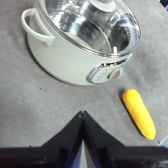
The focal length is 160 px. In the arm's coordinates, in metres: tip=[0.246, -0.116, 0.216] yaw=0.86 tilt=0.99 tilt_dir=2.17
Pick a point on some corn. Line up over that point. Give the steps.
Corn: at (139, 113)
Going straight down, the gripper lands at: (42, 157)
Gap right in the picture ~ 0.221 m
Gap up in the picture ~ 0.108 m
Picture right, in the arm's axes = (cos(yaw), sin(yaw)) = (cos(0.86), sin(0.86)) = (0.652, 0.758)
Picture up, in the arm's axes = (-sin(yaw), cos(yaw)) = (-0.758, 0.652)
Move = gap right * picture right + gap up * picture up = 0.221 * (0.652, 0.758) + 0.108 * (-0.758, 0.652) = (0.062, 0.238) m
Goal = tip + move = (0.246, -0.116) + (0.062, 0.238) = (0.308, 0.122) m
Length of the move = sqrt(0.062**2 + 0.238**2) = 0.246 m
Lined up before moving (within 0.02 m)? 0.246 >= 0.02, so no
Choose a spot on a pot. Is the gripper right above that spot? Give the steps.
Pot: at (69, 59)
Going straight down, the gripper lands at: (42, 157)
Gap right in the picture ~ 0.014 m
Gap up in the picture ~ 0.155 m
Picture right, in the arm's axes = (cos(yaw), sin(yaw)) = (cos(0.86), sin(0.86)) = (0.652, 0.758)
Picture up, in the arm's axes = (-sin(yaw), cos(yaw)) = (-0.758, 0.652)
Move = gap right * picture right + gap up * picture up = 0.014 * (0.652, 0.758) + 0.155 * (-0.758, 0.652) = (-0.108, 0.112) m
Goal = tip + move = (0.246, -0.116) + (-0.108, 0.112) = (0.138, -0.004) m
Length of the move = sqrt((-0.108)**2 + 0.112**2) = 0.156 m
Lined up (within 0.02 m)? 0.156 >= 0.02, so no
